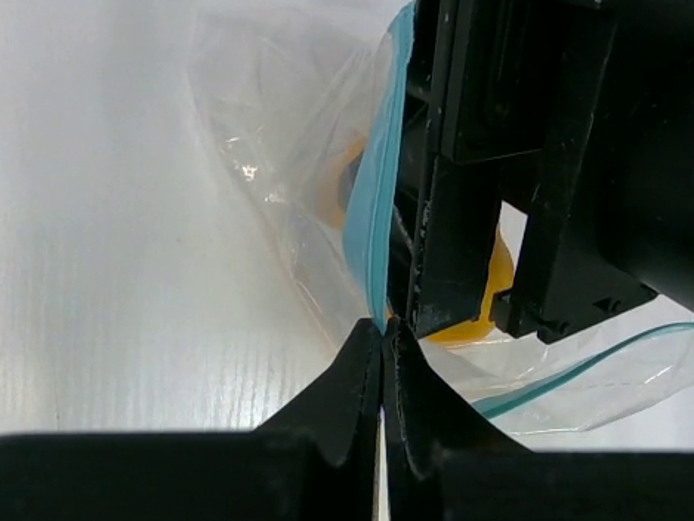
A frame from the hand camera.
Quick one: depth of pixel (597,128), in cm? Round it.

11 cm.

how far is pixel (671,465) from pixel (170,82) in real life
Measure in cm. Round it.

22 cm.

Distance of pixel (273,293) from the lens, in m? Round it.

0.24 m.

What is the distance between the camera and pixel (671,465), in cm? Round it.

3 cm.

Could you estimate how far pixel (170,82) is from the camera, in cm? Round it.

22 cm.

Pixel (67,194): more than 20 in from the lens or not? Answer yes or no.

No.

